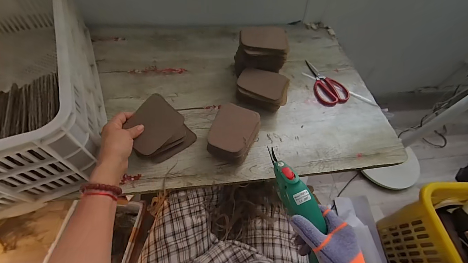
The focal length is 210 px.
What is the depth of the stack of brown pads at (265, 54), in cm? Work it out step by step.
Endpoints: (236, 51), (288, 51)
Real size: about 15.1 cm
Apparent size = 288 - 236 = 52 px
Depth = focal length * real size / apparent size = 210 * 15.1 / 52 = 61.0 cm
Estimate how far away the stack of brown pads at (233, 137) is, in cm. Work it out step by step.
Endpoints: (244, 108), (222, 159)
Real size: about 13.2 cm
Apparent size = sqrt((244 - 222)^2 + (159 - 108)^2) = 56 px
Depth = focal length * real size / apparent size = 210 * 13.2 / 56 = 49.5 cm
